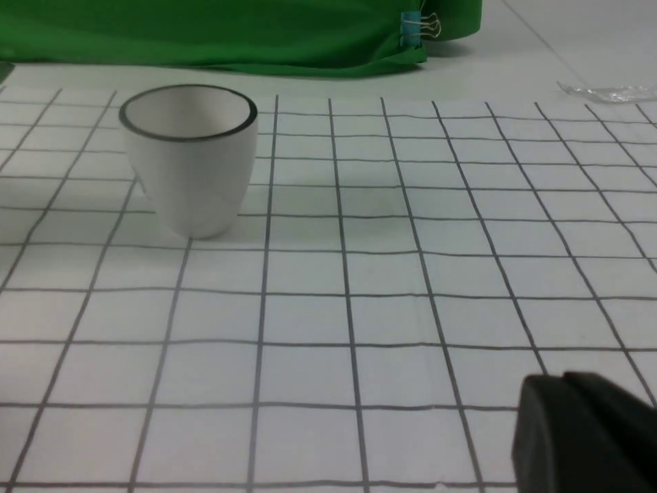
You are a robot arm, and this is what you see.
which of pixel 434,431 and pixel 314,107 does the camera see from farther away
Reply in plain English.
Pixel 314,107, by depth.
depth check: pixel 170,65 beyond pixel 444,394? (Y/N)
Y
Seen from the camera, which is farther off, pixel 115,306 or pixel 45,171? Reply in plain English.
Pixel 45,171 is further away.
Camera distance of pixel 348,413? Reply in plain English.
Somewhere near 0.294 metres.
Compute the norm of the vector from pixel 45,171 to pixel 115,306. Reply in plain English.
Approximately 0.161 metres.
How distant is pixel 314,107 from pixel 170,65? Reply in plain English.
Looks like 0.163 metres.
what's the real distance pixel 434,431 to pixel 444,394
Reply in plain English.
About 0.023 metres.
